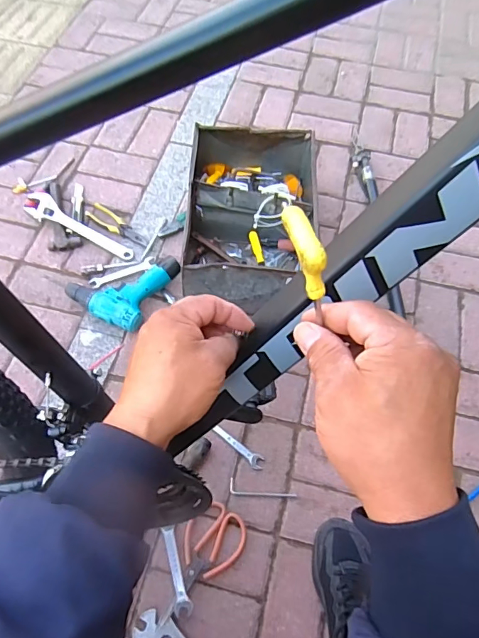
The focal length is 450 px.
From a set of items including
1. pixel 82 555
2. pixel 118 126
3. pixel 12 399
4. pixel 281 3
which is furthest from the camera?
pixel 118 126

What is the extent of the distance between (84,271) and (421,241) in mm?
840

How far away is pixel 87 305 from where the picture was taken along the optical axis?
0.940m

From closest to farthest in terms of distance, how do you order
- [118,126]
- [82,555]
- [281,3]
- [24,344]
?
[281,3], [82,555], [24,344], [118,126]

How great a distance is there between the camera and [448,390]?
246 millimetres

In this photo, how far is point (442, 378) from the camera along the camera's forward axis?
0.246 meters

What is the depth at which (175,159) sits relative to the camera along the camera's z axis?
3.894 feet

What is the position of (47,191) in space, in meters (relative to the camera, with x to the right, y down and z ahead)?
(-0.466, -0.309, 1.100)

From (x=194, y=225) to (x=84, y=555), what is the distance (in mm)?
812

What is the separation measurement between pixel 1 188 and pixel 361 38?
45.59 inches

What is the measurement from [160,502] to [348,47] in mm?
1421

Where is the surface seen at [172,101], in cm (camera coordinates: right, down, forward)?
(-18.8, -60.6, 126.7)

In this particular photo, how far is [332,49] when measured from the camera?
1.389 m

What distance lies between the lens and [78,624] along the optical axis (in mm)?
250

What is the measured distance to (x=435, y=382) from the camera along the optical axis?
24.3 cm

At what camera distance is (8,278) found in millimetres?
1020

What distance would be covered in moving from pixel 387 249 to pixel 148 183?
93.7cm

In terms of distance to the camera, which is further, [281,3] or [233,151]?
[233,151]

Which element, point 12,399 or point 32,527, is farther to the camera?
point 12,399

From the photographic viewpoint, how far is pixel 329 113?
1.268 m

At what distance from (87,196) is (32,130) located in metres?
0.921

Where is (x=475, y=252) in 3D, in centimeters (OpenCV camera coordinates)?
(54.8, -15.5, 105.6)

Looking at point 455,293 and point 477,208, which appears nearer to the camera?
point 477,208
